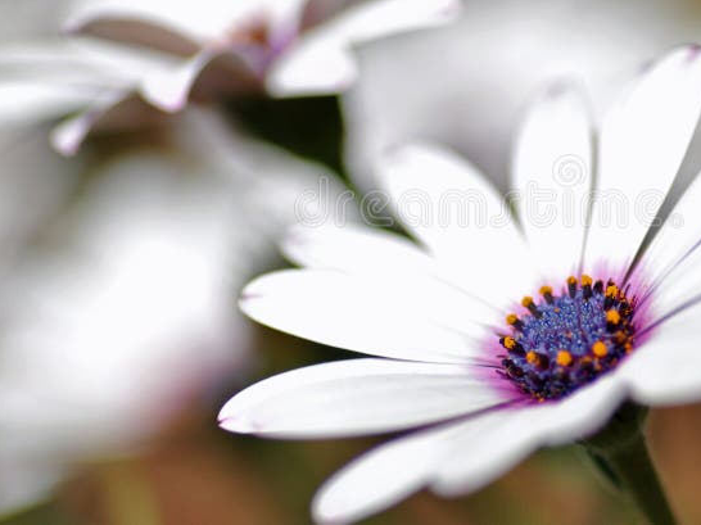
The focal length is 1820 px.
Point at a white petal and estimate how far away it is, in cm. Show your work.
Pixel: (461, 452)
Edges: (312, 511), (623, 395)
Size in the image = sqrt((623 - 312)**2 + (511 - 395)**2) = 332 px
Actual size ~ 2.5 cm
Distance from the camera = focal length * actual size / size in the image = 1820 * 2.5 / 332 = 13.7 cm
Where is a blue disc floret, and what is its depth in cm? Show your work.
Pixel: (566, 336)
Edges: (505, 378), (628, 297)
Size in the image = sqrt((628 - 505)**2 + (378 - 297)**2) = 147 px
Actual size ~ 1.3 cm
Distance from the camera = focal length * actual size / size in the image = 1820 * 1.3 / 147 = 16.1 cm
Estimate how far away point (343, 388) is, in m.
0.145
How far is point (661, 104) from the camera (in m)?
0.166
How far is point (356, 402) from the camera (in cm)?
14.4
